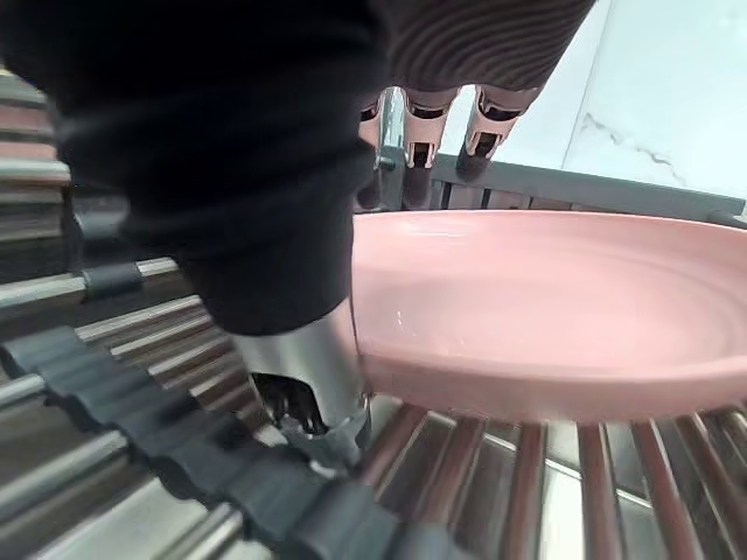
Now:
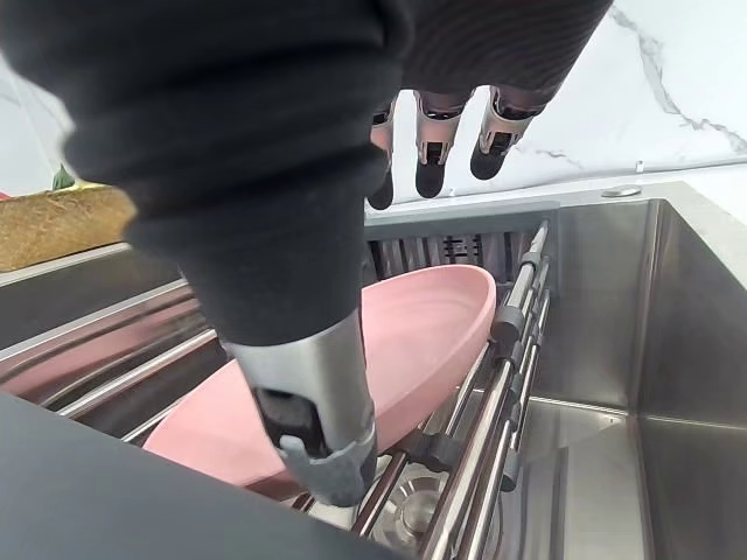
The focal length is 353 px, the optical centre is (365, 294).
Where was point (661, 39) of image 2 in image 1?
out of view
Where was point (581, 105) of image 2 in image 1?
[735, 106]
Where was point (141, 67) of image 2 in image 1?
on the gripper
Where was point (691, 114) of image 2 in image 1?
out of view
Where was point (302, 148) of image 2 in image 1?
on the gripper
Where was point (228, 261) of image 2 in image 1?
on the gripper
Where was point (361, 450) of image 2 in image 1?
on the gripper
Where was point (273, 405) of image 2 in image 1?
on the gripper
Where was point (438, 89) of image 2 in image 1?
on the gripper
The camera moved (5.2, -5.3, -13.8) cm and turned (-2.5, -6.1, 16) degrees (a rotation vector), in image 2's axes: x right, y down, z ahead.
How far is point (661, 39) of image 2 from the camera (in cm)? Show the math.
Match in image 1: out of view, so can't triangulate
Depth by eye ≈ 34.9 cm
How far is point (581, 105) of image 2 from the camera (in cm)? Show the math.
Match in image 1: (735, 106)
Lens distortion: too large to triangulate
Depth by eye ≈ 39.6 cm
